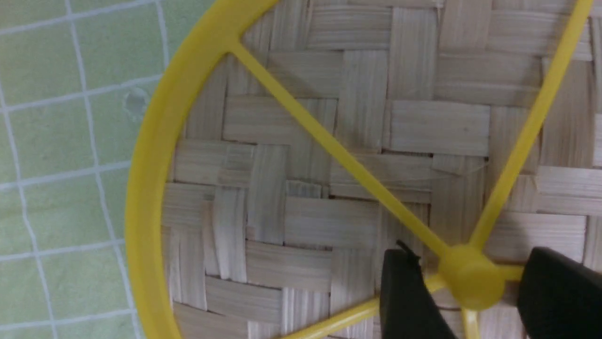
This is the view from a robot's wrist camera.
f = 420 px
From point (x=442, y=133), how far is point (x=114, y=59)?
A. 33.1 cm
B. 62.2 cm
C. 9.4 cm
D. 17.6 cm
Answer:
D
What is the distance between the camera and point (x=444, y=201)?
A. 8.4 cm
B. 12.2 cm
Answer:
B
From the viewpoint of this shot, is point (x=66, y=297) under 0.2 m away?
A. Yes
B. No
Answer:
B
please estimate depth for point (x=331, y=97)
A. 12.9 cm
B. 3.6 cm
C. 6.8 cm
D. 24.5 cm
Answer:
A
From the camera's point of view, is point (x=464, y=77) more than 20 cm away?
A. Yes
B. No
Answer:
B
